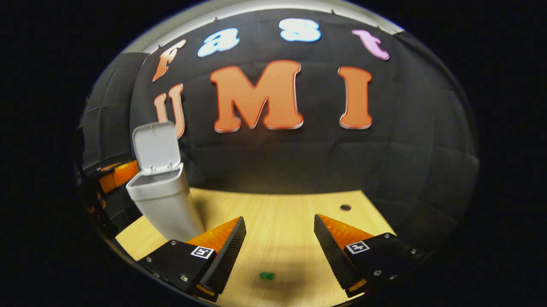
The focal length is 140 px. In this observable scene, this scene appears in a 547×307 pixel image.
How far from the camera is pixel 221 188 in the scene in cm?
71.3

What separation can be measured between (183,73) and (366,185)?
1.150m

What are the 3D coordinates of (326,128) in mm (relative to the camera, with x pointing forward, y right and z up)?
(524, 232, 180)

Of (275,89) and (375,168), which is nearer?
(275,89)

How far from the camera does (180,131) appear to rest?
569 mm

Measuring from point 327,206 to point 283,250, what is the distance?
0.967 ft

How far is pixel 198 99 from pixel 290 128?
0.435 m

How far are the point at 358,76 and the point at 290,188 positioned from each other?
0.685 meters

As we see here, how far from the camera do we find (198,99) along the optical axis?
0.503 m

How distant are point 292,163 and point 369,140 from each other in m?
0.391

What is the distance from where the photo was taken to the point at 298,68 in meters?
0.411

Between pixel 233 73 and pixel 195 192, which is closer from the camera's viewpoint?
pixel 233 73

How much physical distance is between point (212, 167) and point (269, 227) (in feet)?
1.391

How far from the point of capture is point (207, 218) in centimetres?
47.3

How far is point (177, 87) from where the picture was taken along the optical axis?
46.9 cm

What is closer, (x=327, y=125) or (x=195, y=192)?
(x=327, y=125)

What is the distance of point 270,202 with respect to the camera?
589 millimetres

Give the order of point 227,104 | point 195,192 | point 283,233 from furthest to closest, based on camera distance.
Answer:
1. point 195,192
2. point 227,104
3. point 283,233

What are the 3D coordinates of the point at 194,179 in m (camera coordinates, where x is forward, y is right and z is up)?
(0.692, -0.412, -0.079)

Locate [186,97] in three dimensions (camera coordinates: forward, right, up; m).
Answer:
(0.497, -0.388, 0.368)

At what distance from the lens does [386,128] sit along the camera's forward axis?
1.591ft

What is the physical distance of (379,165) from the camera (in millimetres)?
573

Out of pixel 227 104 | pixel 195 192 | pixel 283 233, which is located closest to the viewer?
pixel 283 233
